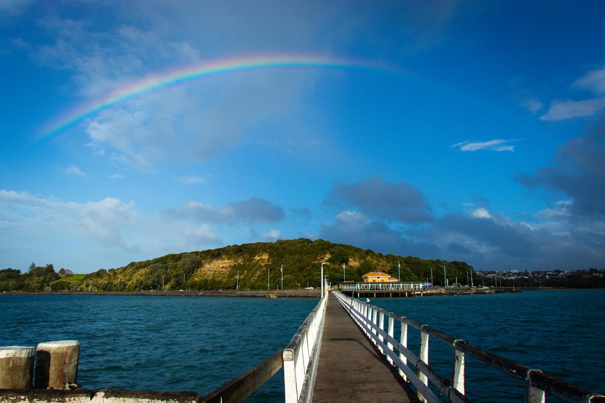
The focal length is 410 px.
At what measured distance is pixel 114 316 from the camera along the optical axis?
6269cm

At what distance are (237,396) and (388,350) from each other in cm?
779

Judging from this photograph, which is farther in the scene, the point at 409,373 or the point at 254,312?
the point at 254,312

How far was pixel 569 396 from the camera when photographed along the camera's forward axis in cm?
262

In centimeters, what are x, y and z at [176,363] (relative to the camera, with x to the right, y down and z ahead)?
(-694, 897, 2247)

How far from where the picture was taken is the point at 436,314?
5859 centimetres

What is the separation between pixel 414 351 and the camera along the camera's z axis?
2295 centimetres

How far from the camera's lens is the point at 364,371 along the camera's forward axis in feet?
31.7

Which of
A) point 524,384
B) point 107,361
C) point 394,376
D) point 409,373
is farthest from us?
point 107,361

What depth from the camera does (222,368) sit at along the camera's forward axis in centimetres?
2075

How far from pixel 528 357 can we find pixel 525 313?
43974mm

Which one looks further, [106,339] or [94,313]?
[94,313]

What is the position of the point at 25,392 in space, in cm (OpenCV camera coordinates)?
(-238, 164, 350)

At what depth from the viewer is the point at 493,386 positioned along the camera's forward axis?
656 inches

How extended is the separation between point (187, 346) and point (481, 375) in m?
19.8

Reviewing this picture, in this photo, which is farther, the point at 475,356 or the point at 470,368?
the point at 470,368

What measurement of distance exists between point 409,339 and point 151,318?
136 feet

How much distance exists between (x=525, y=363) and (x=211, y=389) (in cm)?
1692

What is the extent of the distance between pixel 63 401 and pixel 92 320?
59551mm

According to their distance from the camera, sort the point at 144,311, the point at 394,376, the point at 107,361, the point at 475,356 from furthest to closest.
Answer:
the point at 144,311, the point at 107,361, the point at 394,376, the point at 475,356

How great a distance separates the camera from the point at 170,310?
7881cm

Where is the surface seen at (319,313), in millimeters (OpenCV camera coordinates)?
(710, 4558, 16625)

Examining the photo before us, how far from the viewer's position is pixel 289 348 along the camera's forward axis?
14.5 ft
